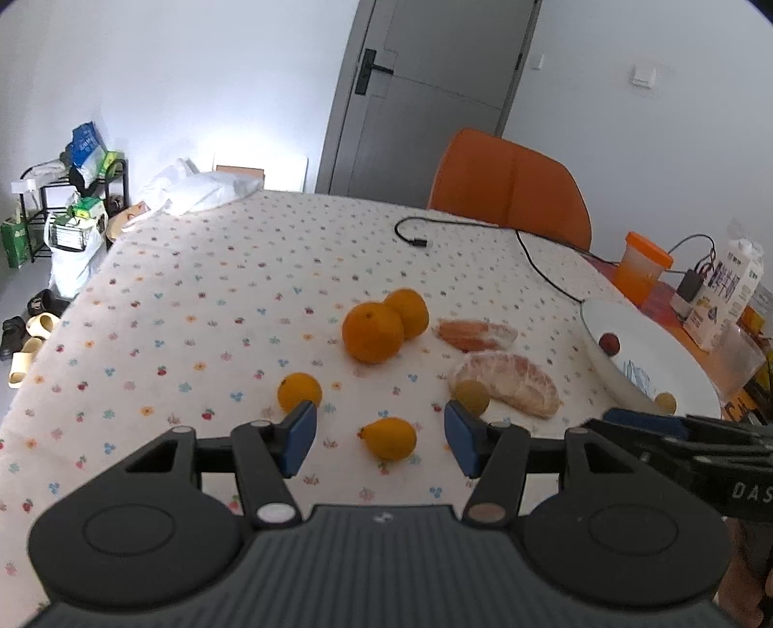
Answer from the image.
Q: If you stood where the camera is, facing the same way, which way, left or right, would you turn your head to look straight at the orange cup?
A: right
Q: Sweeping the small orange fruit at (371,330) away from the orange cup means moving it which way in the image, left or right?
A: left
